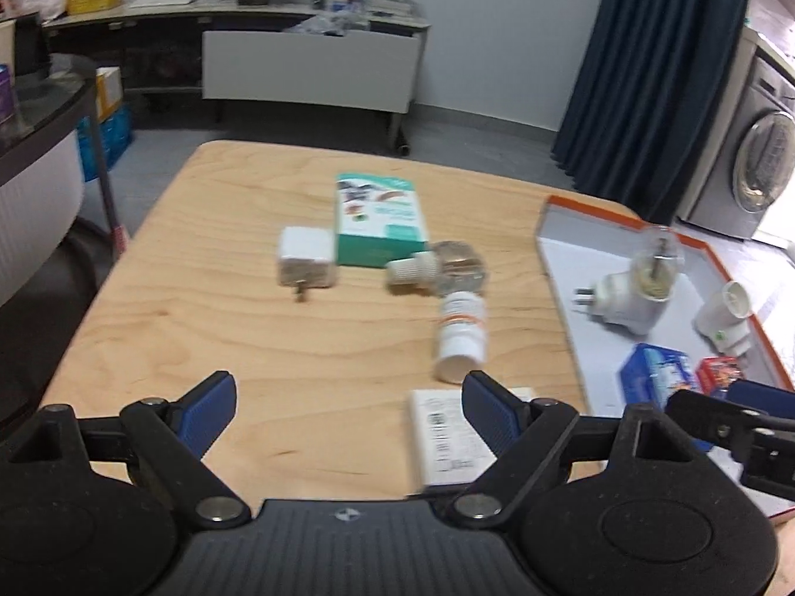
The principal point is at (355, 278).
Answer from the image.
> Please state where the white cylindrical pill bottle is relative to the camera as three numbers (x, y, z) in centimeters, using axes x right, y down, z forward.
(6.7, 3.5, 26.1)
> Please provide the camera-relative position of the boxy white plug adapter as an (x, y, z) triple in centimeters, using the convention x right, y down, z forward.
(-3.0, -1.2, 30.4)
